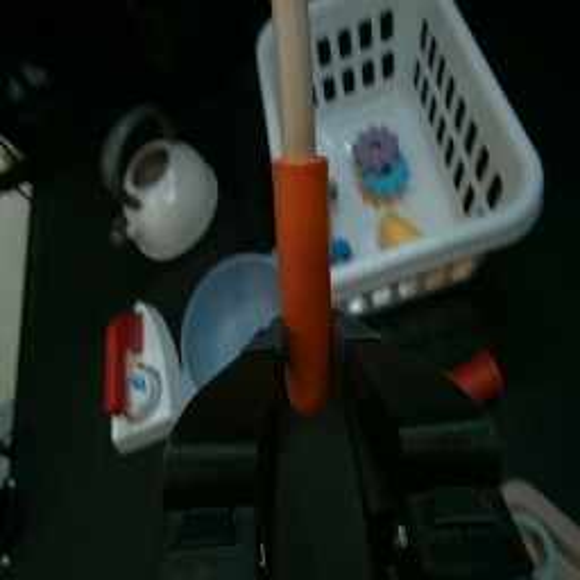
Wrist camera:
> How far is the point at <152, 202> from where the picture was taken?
0.410 m
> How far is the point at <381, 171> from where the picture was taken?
0.400 m
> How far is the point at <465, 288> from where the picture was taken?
0.350 m
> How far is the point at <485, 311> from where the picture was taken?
0.337 m
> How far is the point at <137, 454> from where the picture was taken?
0.369 m
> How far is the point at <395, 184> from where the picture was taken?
0.391 m
